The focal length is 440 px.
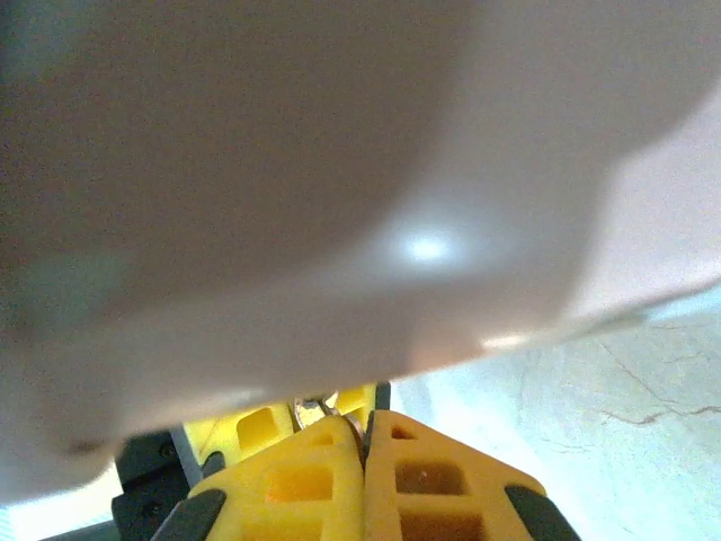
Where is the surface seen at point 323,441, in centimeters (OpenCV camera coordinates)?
(-0.6, 3.1, 8.0)

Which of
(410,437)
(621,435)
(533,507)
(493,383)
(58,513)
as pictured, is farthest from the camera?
(58,513)

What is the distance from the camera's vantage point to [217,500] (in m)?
0.061

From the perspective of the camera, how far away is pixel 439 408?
0.335 meters

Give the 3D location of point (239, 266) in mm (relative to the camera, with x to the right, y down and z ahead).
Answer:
(-15, -1, 57)

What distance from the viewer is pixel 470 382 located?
260 millimetres

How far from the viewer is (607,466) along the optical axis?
0.525ft

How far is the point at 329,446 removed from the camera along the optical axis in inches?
2.96

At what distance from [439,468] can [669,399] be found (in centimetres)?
9.0

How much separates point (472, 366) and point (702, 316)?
5.94 inches

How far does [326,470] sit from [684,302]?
0.097m

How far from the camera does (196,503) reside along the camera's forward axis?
0.061 metres

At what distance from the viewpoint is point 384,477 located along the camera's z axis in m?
0.066

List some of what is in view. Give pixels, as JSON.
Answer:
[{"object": "blurred pink box", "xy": [283, 169]}]

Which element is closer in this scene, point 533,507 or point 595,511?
point 533,507

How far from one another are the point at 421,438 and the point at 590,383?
10.4 cm

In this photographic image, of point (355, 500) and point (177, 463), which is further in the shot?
point (177, 463)

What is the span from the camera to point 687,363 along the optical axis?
0.372 feet
